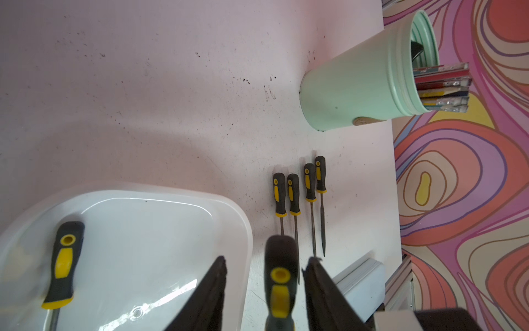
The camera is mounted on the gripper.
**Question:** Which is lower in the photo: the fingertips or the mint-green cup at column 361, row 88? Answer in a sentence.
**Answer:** The fingertips are lower in the photo.

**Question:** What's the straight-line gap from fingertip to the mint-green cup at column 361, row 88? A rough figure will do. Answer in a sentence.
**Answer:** The mint-green cup at column 361, row 88 sits 9 in from the gripper's fingertips.

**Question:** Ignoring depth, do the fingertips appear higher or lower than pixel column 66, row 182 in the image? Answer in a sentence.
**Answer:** In the image, the fingertips appear lower than pixel column 66, row 182.

